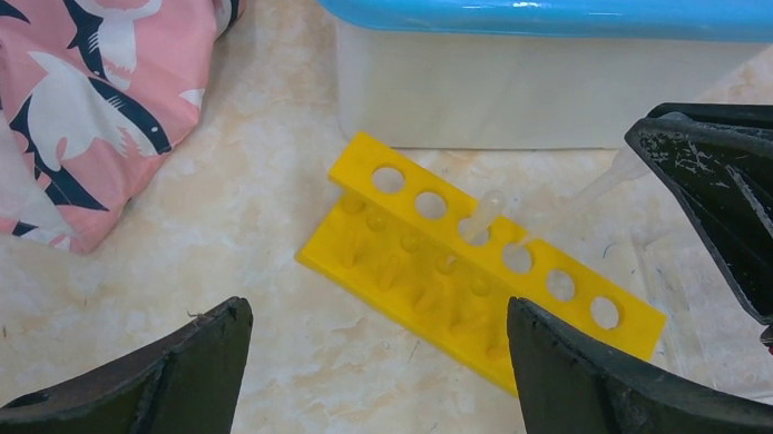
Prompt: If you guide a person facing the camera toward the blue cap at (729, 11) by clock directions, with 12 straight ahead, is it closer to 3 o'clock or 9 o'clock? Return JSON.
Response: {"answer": "9 o'clock"}

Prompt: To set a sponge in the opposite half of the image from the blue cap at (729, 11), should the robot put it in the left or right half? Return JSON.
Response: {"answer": "left"}

